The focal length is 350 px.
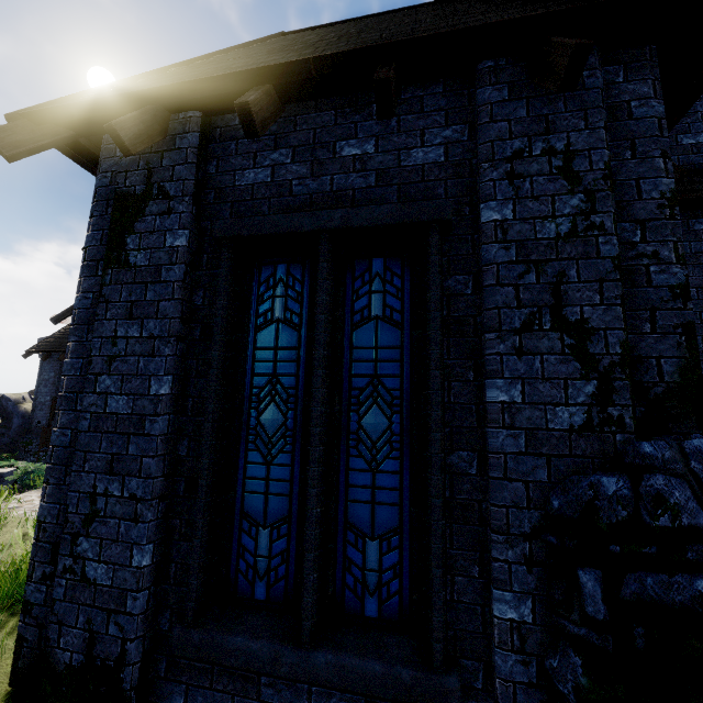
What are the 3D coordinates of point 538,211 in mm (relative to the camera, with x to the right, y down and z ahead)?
(1519, -1136, 2852)

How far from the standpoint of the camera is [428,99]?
3.47 metres

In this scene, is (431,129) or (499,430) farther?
(431,129)

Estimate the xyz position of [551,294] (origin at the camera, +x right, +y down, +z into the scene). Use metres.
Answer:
(1.55, -0.44, 2.72)

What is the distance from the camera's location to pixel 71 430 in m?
3.69

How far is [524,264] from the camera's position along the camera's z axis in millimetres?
2805

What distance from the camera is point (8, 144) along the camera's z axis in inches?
150

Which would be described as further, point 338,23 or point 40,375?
point 40,375

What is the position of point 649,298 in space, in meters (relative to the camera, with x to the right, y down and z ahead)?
(2.34, -0.42, 2.75)

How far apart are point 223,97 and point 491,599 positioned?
16.9 ft

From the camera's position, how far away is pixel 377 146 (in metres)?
3.50

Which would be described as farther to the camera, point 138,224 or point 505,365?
point 138,224

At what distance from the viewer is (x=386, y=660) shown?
2652 mm

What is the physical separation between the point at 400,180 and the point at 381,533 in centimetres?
323

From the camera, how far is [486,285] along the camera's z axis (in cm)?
287

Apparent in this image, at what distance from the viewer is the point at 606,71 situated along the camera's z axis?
3123 millimetres

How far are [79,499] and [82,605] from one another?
904 millimetres

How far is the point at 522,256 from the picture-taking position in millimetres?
2818

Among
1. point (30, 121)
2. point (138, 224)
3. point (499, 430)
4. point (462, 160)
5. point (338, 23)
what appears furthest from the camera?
point (338, 23)

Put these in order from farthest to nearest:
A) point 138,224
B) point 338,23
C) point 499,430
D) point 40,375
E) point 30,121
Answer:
point 40,375, point 338,23, point 30,121, point 138,224, point 499,430

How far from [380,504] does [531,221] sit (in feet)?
8.78

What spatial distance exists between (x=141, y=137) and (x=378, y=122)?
2.42 meters

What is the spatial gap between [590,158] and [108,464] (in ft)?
16.3
